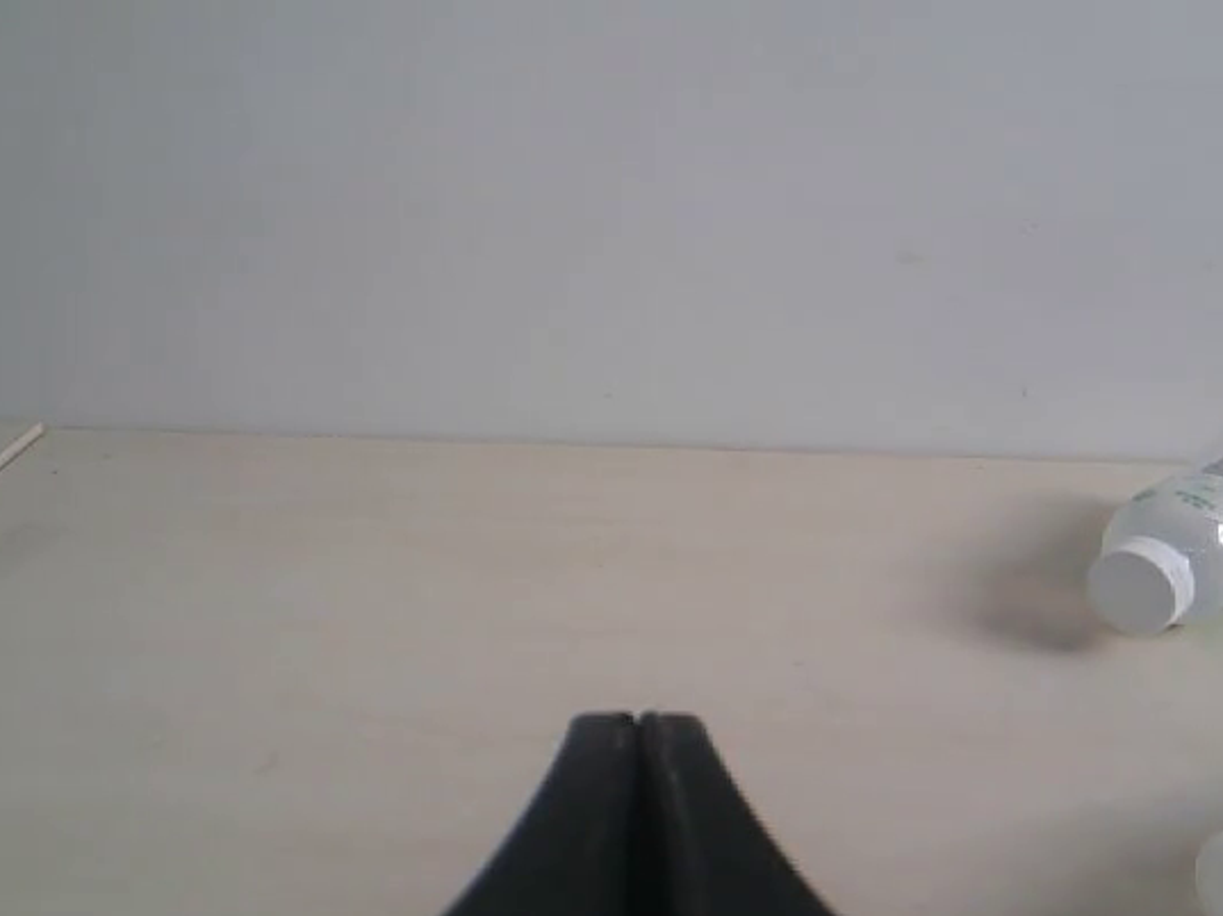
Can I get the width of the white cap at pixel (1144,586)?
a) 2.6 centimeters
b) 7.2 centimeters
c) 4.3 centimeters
c
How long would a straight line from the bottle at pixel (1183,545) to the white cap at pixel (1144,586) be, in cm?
2.8 centimeters
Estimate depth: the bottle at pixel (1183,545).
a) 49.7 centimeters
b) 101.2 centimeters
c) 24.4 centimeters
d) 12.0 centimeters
a
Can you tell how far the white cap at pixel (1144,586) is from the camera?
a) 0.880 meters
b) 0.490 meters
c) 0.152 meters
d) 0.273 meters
b
